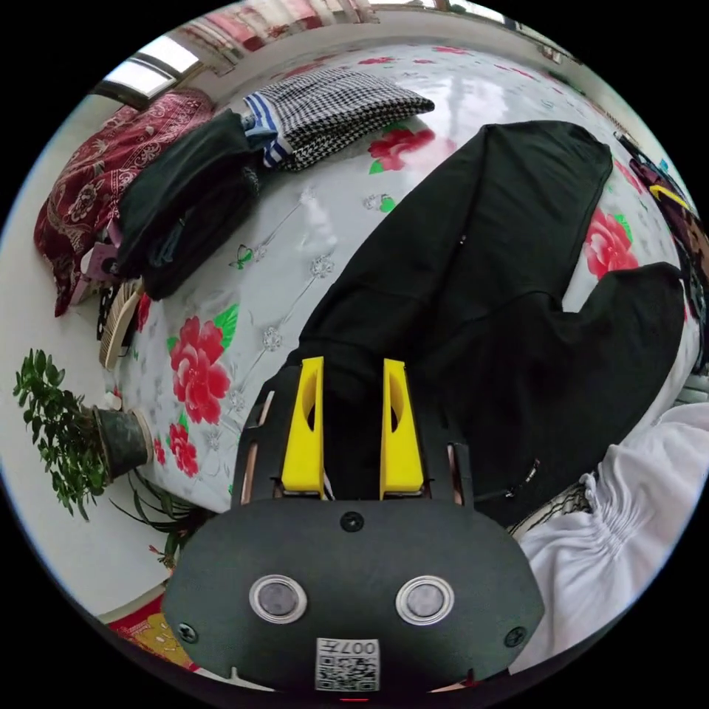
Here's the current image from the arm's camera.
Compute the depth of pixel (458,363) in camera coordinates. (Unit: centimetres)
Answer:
About 19.5 cm
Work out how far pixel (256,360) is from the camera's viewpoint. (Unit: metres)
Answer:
About 0.271 m
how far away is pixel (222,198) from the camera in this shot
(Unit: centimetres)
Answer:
About 22.4 cm
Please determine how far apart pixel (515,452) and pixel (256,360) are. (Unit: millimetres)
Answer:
About 335 mm
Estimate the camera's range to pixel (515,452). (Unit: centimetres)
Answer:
About 16.3 cm
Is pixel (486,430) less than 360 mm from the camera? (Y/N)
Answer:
Y
